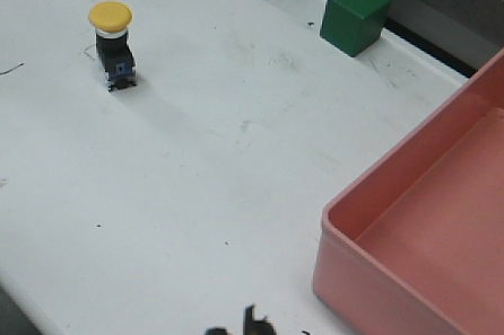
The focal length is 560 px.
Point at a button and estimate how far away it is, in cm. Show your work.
Location: (112, 44)
Edges: (109, 1), (115, 89)
Apparent span = √((115 - 109)² + (89 - 1)²) = 88 px
Physical span ≈ 8.1 cm
Depth = focal length · physical span / apparent span = 560 · 8.1 / 88 = 51.5 cm
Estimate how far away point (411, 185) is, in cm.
49.9
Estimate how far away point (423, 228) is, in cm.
47.8
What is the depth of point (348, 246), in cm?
35.4
